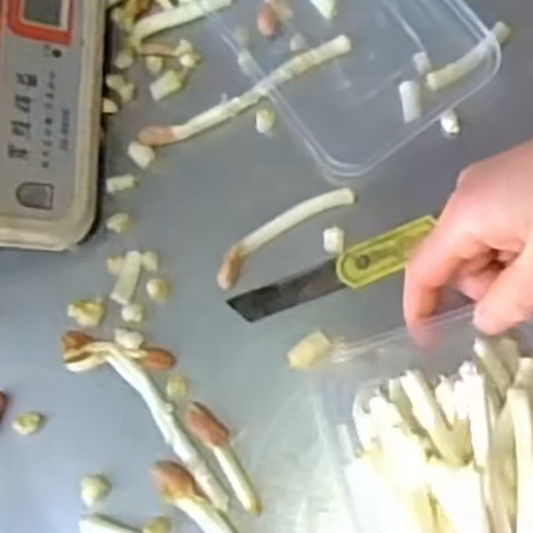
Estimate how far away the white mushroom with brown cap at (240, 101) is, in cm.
47.7
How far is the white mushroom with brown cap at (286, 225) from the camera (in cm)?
45.5
